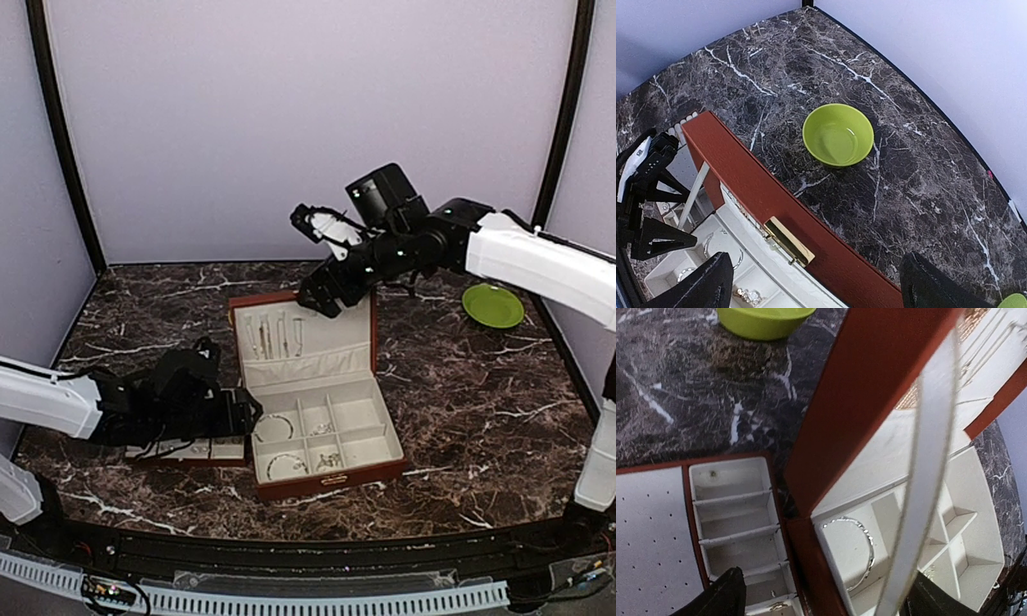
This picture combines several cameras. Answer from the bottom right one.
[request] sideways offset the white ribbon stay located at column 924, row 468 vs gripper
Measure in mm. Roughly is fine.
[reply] right: 24mm
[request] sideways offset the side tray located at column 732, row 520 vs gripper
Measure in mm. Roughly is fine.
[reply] left: 63mm
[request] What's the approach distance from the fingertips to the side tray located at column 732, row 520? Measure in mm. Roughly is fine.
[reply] about 54mm
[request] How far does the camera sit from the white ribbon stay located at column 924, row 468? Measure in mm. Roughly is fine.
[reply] about 49mm
